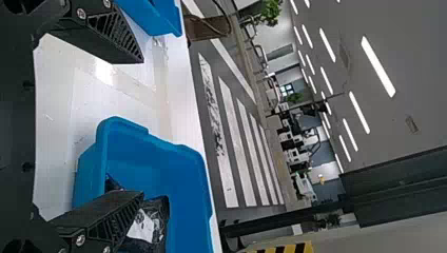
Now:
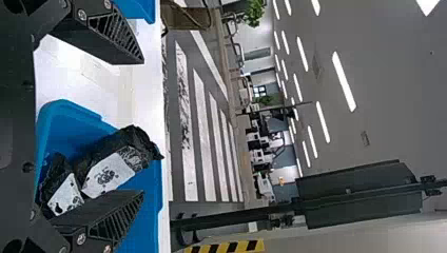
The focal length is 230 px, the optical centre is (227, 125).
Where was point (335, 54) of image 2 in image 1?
[364, 39]
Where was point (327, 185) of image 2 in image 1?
[376, 178]
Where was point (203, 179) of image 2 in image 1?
[241, 184]
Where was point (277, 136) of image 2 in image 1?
[311, 133]
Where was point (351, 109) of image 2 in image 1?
[390, 94]
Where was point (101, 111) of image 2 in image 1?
[145, 125]
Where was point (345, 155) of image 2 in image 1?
[389, 145]
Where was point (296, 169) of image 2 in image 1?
[336, 165]
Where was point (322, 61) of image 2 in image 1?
[349, 49]
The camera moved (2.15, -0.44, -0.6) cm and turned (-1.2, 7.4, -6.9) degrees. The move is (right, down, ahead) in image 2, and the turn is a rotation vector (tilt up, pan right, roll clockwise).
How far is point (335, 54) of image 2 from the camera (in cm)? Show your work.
In image 1: (364, 39)
Lens distortion: small
With the camera's turn undone = (364, 39) rotated by (1.2, -7.4, 6.9) degrees = (336, 54)
Shift in x = 336 - 335 = 1 px, too small to triangulate
Estimated depth ≈ 460.4 cm
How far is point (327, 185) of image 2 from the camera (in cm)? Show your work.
In image 1: (376, 178)
Lens distortion: small
With the camera's turn undone = (376, 178) rotated by (1.2, -7.4, 6.9) degrees = (330, 184)
Shift in x = 330 - 327 = 3 px, too small to triangulate
Estimated depth ≈ 153.8 cm
